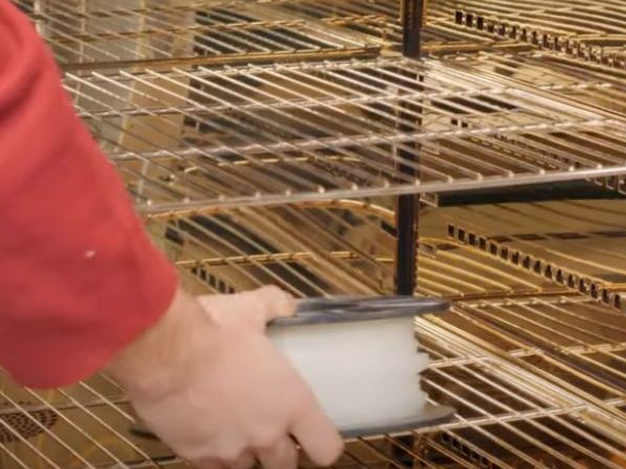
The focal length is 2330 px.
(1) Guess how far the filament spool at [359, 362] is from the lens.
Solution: 1.46 meters.
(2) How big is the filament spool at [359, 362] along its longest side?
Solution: 0.20 meters.
